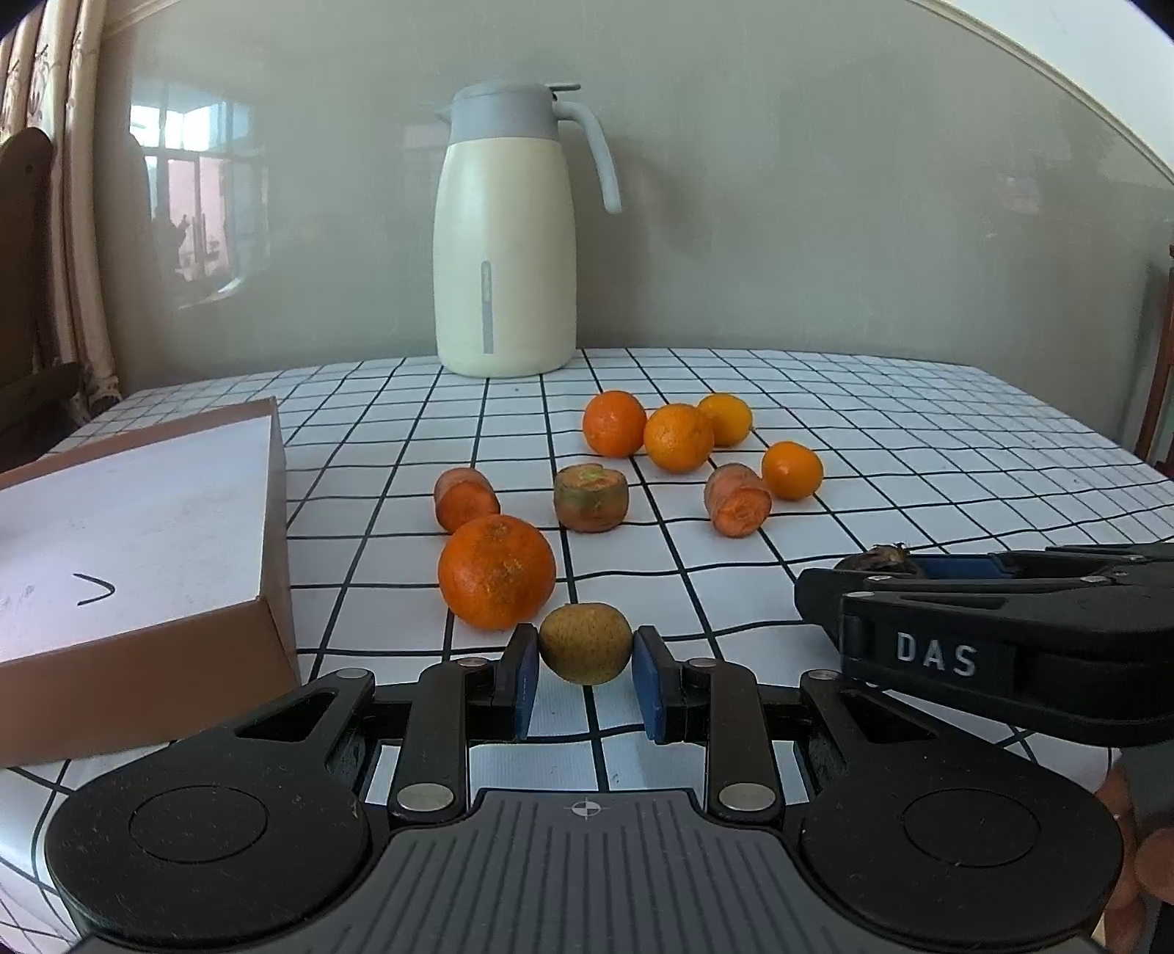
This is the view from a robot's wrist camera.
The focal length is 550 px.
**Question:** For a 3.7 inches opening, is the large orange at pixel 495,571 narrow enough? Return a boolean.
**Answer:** true

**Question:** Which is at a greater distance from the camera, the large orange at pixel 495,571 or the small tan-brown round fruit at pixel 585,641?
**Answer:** the large orange

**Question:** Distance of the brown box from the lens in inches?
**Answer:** 8.1 inches

